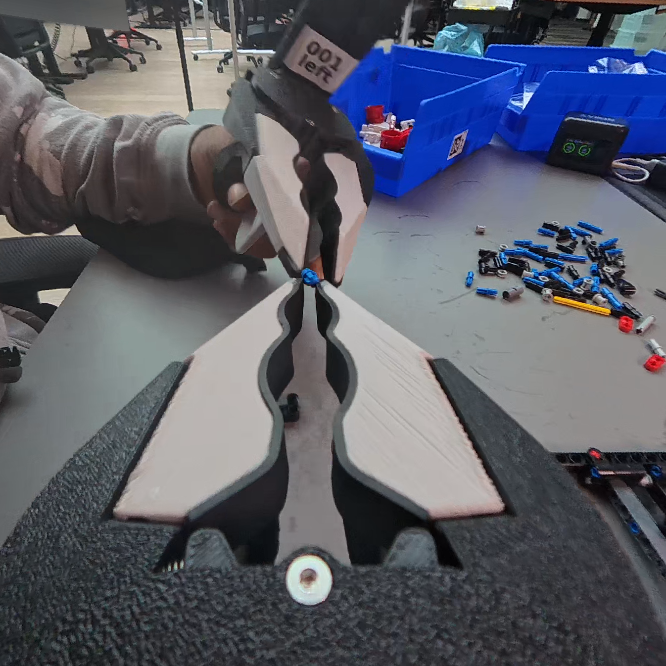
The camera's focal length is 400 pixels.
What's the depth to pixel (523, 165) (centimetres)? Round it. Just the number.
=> 55
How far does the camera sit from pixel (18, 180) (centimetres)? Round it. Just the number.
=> 32
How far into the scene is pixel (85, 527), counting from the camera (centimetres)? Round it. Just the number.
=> 6
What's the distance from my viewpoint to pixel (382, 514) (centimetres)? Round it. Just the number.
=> 7
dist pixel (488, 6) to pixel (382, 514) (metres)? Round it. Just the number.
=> 3.28
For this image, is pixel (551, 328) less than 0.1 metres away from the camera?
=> nope
